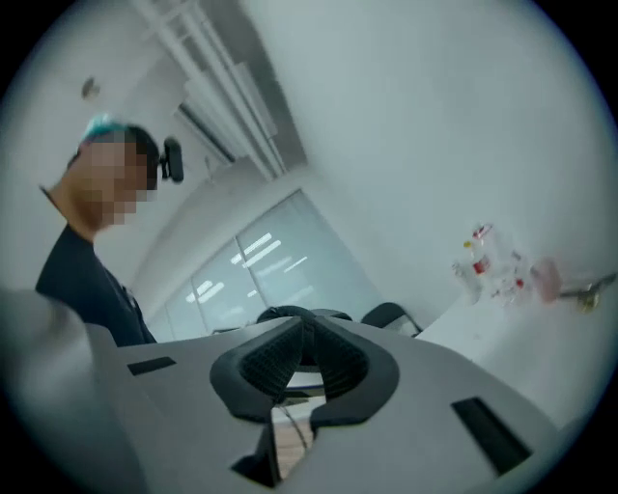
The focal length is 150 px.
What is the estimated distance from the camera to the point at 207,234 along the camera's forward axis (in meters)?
2.103

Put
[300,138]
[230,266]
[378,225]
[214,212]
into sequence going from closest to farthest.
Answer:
[378,225], [300,138], [230,266], [214,212]

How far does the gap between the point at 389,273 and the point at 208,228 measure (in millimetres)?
2620

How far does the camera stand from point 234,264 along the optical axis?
1860 mm

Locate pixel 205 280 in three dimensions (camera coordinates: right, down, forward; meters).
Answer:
(-1.535, 0.546, 1.942)

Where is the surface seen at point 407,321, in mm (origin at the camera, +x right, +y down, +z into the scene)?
(976, 745, 1144)

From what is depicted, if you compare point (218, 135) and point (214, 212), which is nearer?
point (218, 135)

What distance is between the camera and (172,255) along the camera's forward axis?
7.439 feet

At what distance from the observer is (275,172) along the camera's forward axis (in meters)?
1.904

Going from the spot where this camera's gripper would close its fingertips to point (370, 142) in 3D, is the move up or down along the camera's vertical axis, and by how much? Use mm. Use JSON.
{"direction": "up", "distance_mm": 552}

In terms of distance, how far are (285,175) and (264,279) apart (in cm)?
144.6

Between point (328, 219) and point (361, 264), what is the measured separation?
2.017 ft

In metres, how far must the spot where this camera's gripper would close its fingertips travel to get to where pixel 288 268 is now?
1.568

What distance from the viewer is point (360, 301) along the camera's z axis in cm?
135.8

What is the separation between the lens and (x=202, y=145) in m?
1.238

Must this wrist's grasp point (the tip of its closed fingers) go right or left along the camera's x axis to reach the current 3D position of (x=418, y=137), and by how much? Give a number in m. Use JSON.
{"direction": "right", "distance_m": 0.385}

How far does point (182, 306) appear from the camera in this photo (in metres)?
1.974

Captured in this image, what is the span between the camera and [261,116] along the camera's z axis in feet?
3.762

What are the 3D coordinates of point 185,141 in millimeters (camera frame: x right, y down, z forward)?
(-1613, -1394, 1378)

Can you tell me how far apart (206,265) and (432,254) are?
2.612 metres

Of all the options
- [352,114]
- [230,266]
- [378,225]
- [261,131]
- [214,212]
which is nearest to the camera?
[352,114]

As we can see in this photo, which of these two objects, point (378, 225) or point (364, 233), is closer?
point (378, 225)

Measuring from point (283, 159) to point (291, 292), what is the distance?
1895mm

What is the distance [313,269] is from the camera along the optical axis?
156.7 cm

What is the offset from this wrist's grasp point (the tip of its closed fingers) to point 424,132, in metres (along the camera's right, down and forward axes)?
(0.384, -0.410, 0.210)

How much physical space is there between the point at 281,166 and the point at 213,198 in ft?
4.479
